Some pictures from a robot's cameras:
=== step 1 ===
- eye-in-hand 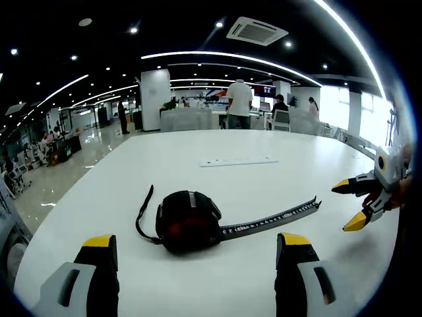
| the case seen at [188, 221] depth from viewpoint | 0.15 meters |
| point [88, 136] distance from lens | 3.87 meters |
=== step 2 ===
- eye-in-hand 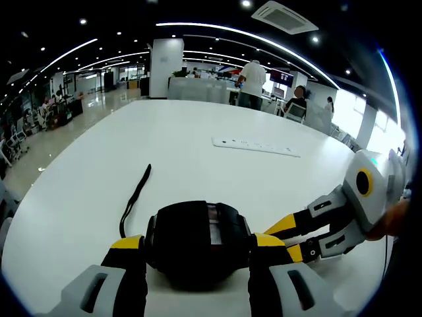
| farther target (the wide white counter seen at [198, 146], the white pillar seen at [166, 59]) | the white pillar |
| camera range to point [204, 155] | 0.30 meters |
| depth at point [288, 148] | 0.41 meters |
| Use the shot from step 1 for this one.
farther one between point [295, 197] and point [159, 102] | point [159, 102] |
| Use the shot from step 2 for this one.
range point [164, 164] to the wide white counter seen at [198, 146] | 0.11 meters |
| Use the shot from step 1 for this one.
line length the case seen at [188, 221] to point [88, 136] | 5.85 meters |
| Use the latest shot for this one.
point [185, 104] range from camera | 0.69 meters |
